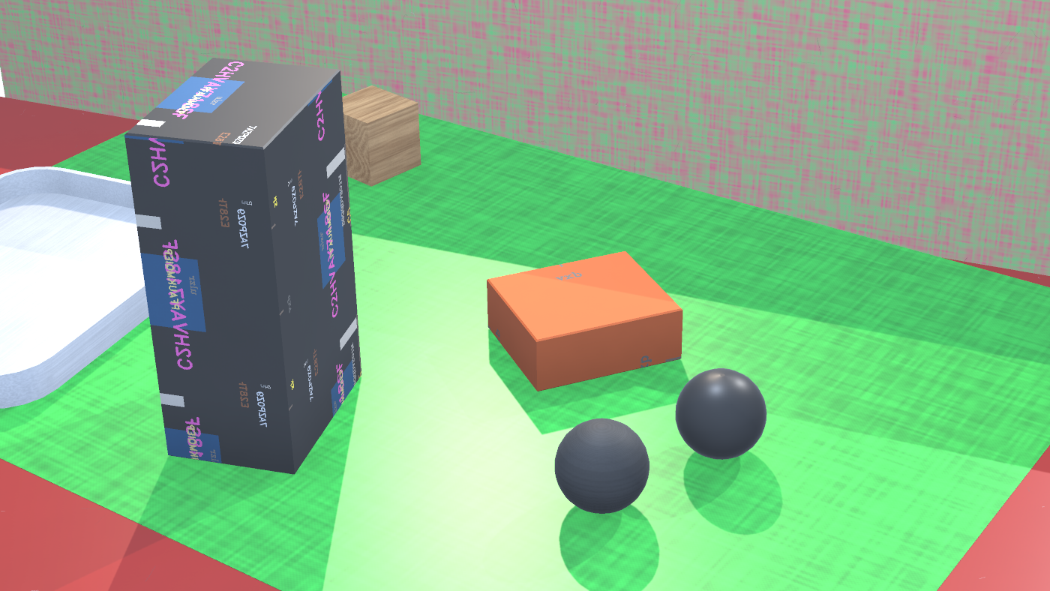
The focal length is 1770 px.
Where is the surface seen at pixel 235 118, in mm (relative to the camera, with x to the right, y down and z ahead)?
(-127, -78, 778)

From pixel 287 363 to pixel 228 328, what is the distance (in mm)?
31

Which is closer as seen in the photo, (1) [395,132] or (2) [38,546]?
(2) [38,546]

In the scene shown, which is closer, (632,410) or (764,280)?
(632,410)

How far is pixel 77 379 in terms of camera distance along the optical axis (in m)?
0.911

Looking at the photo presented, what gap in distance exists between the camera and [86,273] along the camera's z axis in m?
1.005

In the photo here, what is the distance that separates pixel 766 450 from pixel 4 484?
1.179 feet

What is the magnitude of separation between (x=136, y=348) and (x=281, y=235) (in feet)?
0.630

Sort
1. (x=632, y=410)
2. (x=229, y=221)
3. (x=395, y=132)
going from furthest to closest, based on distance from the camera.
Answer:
(x=395, y=132) > (x=632, y=410) > (x=229, y=221)

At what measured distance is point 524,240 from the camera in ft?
3.409

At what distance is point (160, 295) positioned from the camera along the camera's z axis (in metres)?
0.804

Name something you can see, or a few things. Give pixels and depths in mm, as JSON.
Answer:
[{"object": "box", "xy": [583, 320], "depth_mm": 895}, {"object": "block", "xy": [380, 135], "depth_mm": 1096}]

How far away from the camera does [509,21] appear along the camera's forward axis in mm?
1433

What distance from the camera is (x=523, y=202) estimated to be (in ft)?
3.551

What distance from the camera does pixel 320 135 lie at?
32.02 inches

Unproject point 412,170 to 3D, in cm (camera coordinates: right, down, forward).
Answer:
(-7.1, -7.9, 112.5)

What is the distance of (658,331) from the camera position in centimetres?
90.5

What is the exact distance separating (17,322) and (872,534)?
0.470 meters
